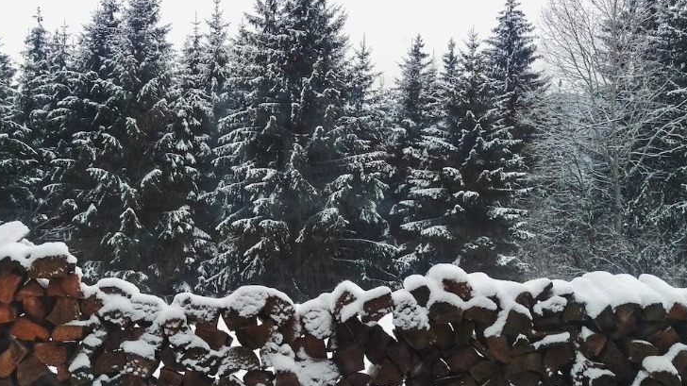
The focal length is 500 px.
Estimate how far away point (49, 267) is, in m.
3.385
